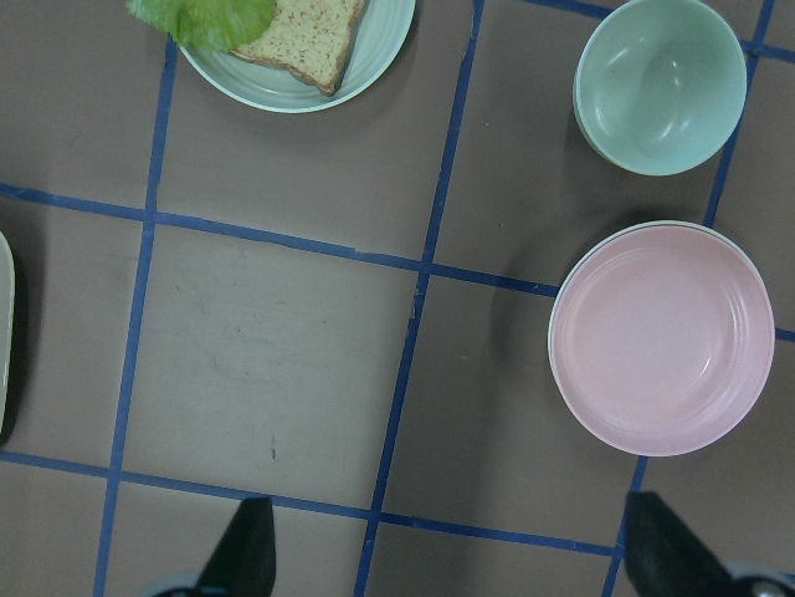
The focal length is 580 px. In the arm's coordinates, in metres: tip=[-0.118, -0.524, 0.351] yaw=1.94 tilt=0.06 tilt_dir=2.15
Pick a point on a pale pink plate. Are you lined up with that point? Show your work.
Pale pink plate: pixel (663, 330)
Going straight down, the gripper lands at: (395, 324)
Error right in the image ≈ 0.245 m
Error up in the image ≈ -0.011 m
Image right, in the arm's axes = (cos(yaw), sin(yaw)) = (cos(1.94), sin(1.94)) = (-0.361, 0.933)
Image up, in the arm's axes = (-sin(yaw), cos(yaw)) = (-0.933, -0.361)
Move = error right × image right + error up × image up = 0.245 × (-0.361, 0.933) + (-0.011) × (-0.933, -0.361) = (-0.078, 0.233) m
New position = tip + move = (-0.118, -0.524) + (-0.078, 0.233) = (-0.196, -0.291) m
Length of the move = √((-0.078)² + 0.233²) = 0.246 m
Lined up (within 0.02 m)? 0.246 ≥ 0.02, so no
